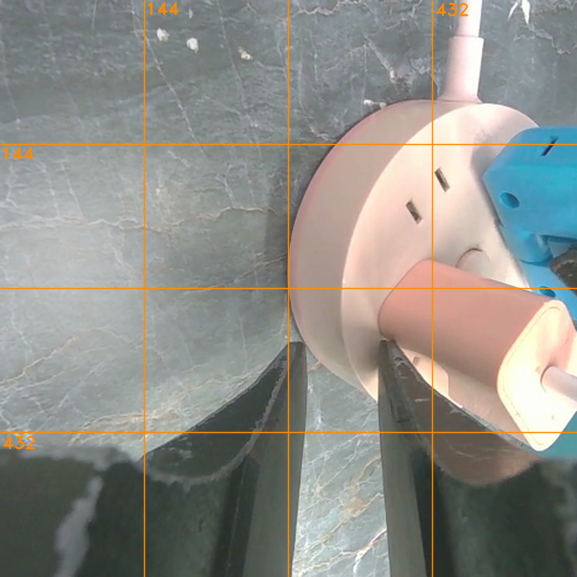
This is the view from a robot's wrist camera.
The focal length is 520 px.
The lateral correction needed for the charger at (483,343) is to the right.
